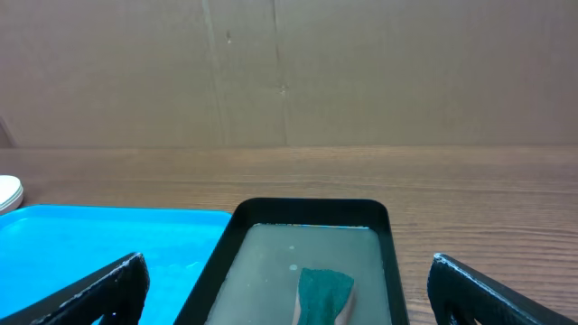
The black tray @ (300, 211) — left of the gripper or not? No
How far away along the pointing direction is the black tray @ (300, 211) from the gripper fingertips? 254 millimeters
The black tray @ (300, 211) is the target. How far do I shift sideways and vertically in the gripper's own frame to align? Right 17 millimeters; down 151 millimeters
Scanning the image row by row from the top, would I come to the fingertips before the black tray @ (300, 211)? No
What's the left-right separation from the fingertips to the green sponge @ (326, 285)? Right 39 millimeters
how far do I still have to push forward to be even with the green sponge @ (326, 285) 144 millimeters
